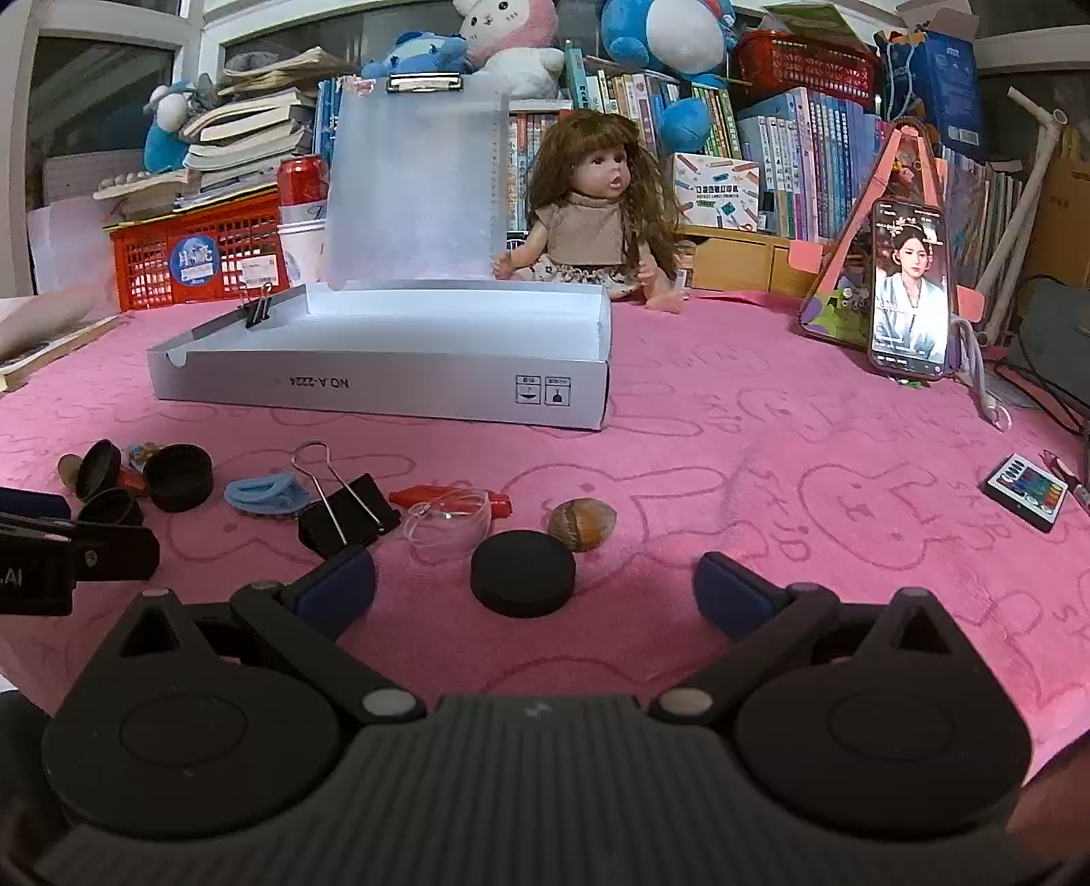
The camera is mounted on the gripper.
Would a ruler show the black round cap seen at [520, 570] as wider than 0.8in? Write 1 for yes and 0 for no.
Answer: 1
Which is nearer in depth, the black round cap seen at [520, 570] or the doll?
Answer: The black round cap
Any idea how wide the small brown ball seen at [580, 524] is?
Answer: Approx. 0.8in
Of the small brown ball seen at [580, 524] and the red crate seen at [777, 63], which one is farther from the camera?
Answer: The red crate
